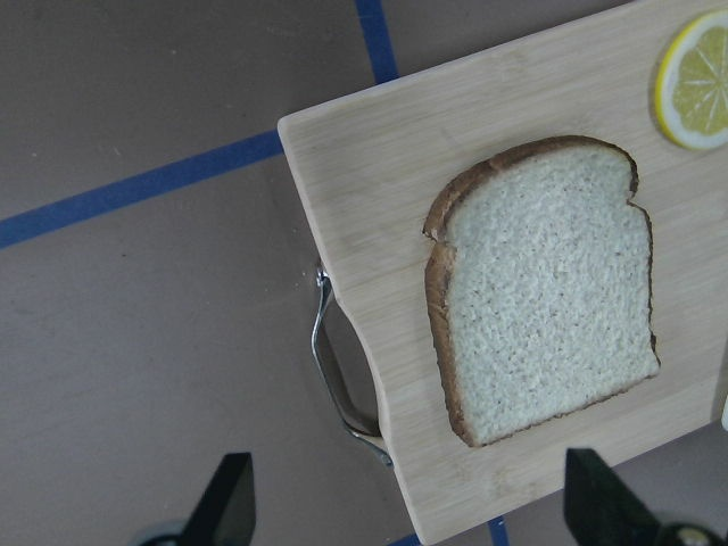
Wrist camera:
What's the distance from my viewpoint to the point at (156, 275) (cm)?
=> Roughly 20.8 centimeters.
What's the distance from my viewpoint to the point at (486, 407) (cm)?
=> Roughly 24.5 centimeters.
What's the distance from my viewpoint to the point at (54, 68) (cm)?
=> Roughly 17.6 centimeters.
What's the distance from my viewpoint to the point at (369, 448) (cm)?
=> Roughly 26.3 centimeters.
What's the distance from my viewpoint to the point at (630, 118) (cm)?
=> Roughly 22.1 centimeters.
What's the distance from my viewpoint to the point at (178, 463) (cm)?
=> Roughly 24.0 centimeters.
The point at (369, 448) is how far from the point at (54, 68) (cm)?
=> Just about 20.9 centimeters.
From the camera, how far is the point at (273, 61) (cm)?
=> The camera is 19.2 centimeters from the point at (273, 61).
